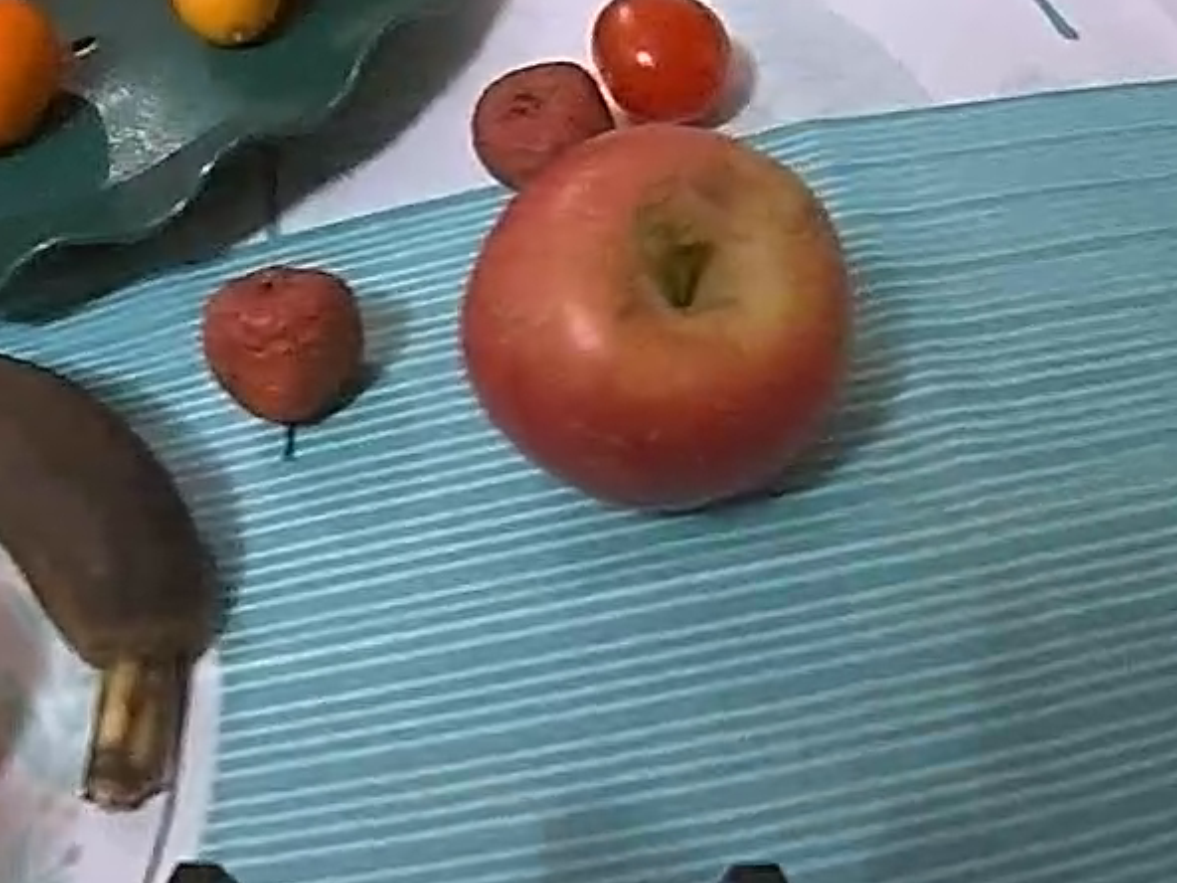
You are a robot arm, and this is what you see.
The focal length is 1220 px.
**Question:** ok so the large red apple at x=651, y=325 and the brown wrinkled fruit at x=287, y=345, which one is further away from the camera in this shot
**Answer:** The brown wrinkled fruit is the more distant one.

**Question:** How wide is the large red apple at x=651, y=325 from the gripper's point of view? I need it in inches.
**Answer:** It's about 2.4 in across.

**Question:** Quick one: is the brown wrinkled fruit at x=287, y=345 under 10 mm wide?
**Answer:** No

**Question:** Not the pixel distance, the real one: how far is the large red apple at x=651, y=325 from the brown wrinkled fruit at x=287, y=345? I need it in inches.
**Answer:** It's about 3.2 in.

